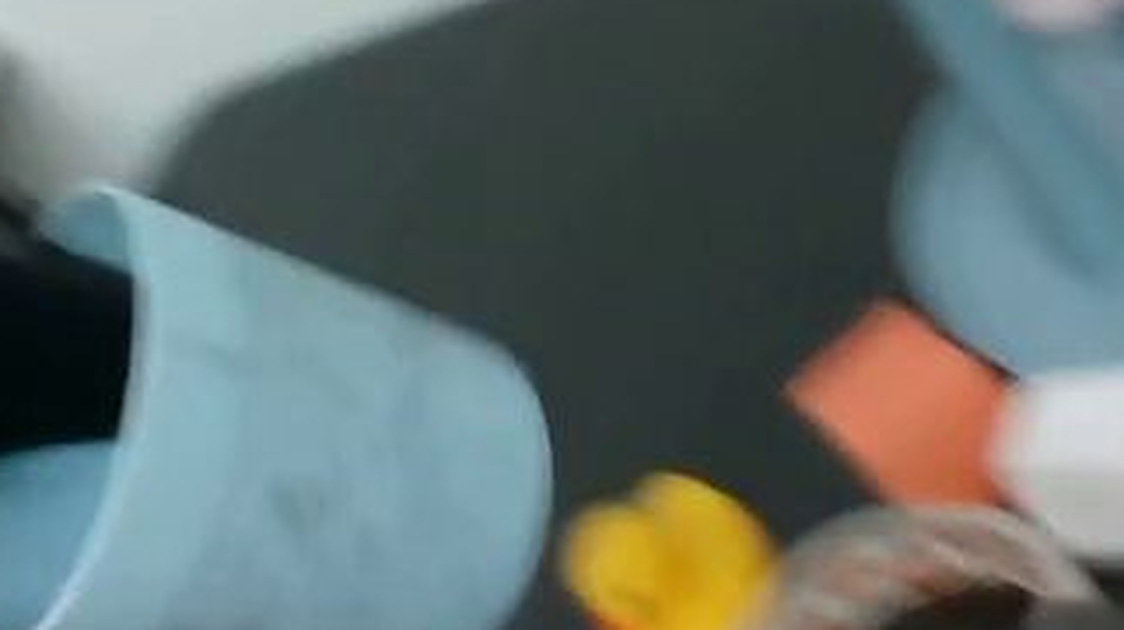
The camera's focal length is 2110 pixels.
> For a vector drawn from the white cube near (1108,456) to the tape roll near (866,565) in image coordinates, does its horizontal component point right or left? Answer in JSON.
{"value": "left"}
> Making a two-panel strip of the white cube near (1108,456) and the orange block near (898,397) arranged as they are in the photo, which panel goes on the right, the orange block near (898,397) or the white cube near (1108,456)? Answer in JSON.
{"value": "the white cube"}
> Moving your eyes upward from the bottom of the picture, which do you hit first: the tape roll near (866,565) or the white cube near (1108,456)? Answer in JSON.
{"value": "the tape roll"}
